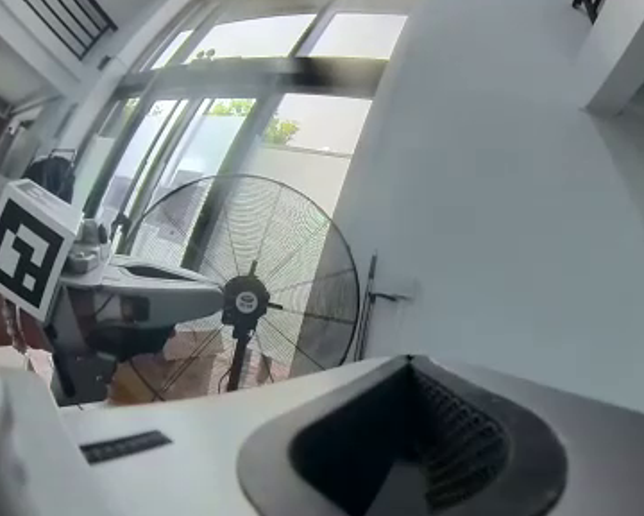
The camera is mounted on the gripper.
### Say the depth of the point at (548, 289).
0.801 metres.

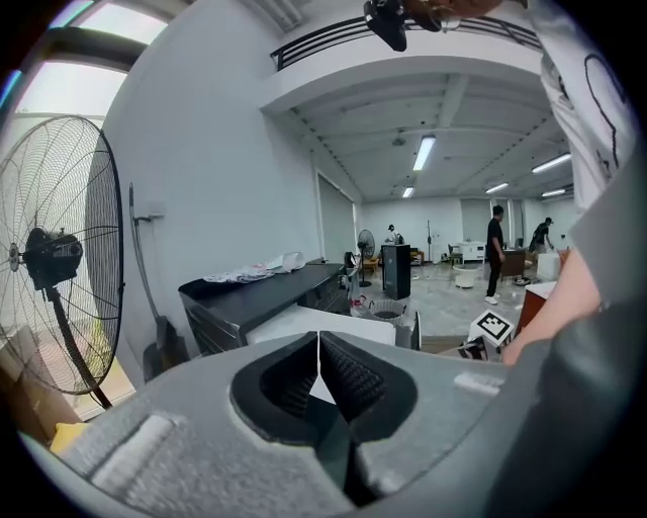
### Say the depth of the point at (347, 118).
1.614 metres.

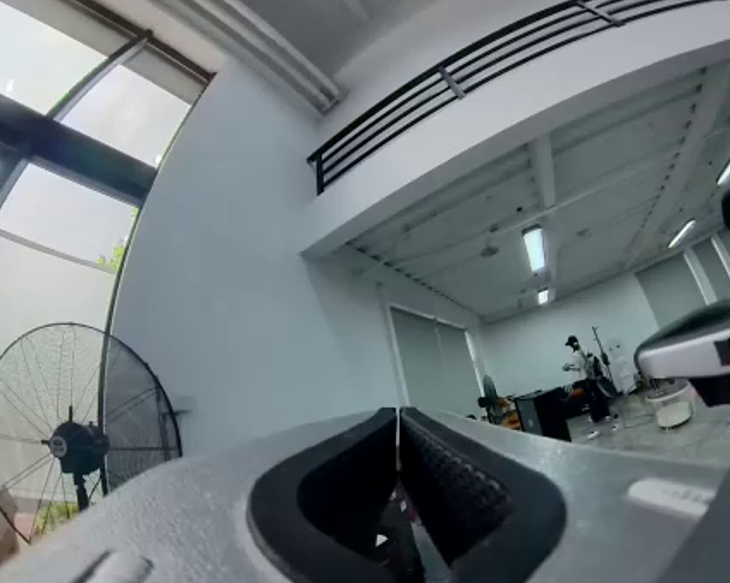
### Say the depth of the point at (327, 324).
2.095 metres.

